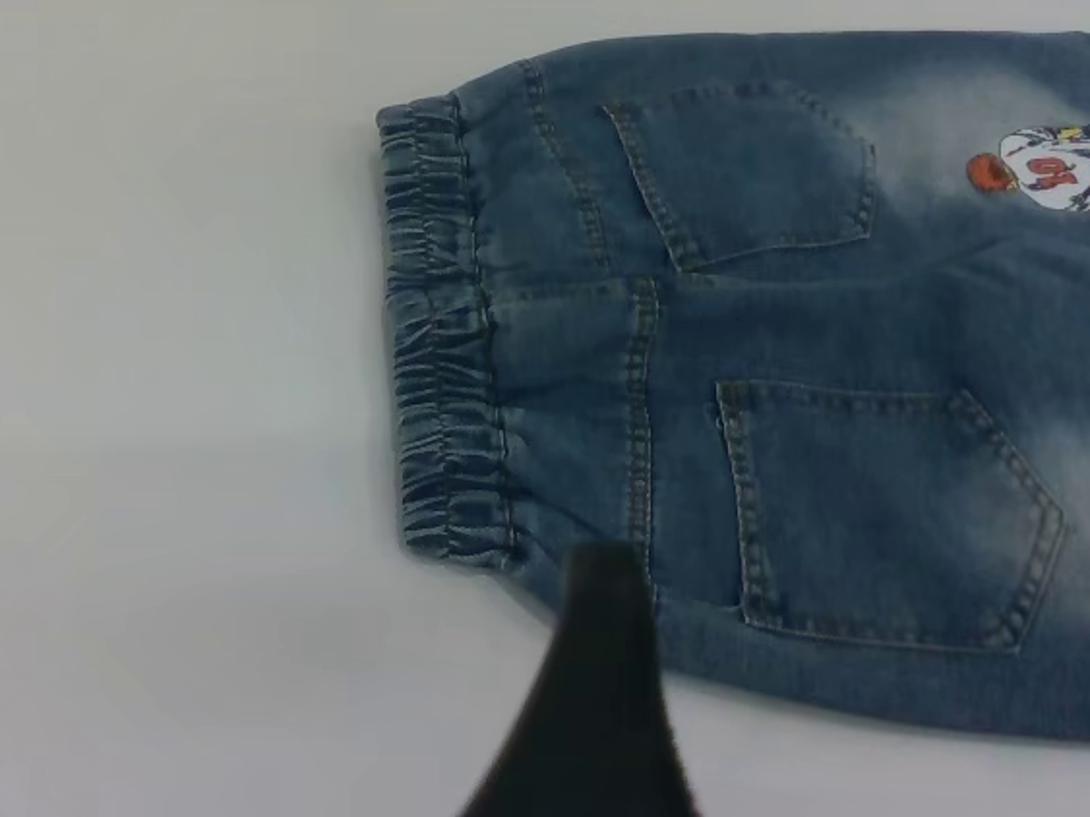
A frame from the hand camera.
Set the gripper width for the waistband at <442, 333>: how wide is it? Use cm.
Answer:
4.2 centimeters wide.
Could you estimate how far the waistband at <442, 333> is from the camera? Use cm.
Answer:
49.8 centimeters, roughly.
